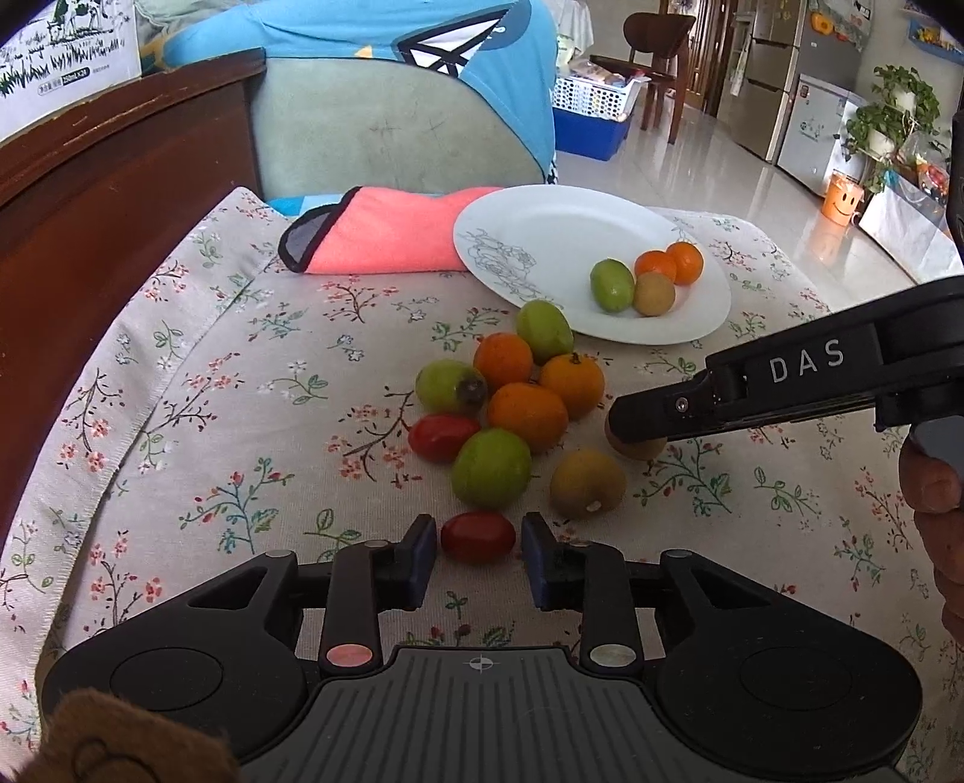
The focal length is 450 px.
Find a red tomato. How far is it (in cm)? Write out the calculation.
Location: (437, 436)
Edges: (421, 457), (457, 415)
Apparent size = sqrt((457 - 421)^2 + (457 - 415)^2) = 55 px
True size ≈ 2.3 cm
Depth = focal length * true size / apparent size = 450 * 2.3 / 55 = 18.8 cm
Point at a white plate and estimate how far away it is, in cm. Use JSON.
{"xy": [530, 243], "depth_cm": 31.1}
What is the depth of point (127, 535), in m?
0.158
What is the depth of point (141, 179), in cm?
21.4
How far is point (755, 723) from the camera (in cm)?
4.0
